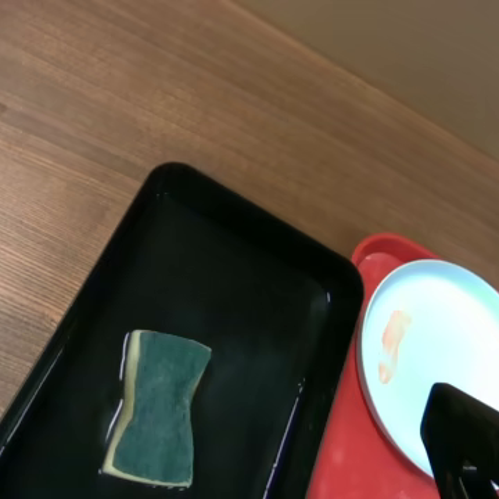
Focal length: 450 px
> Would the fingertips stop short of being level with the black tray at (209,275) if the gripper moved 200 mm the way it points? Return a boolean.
True
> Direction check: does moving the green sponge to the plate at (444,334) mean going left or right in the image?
Right
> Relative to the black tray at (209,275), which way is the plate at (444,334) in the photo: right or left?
Right
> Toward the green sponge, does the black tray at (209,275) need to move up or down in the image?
Down
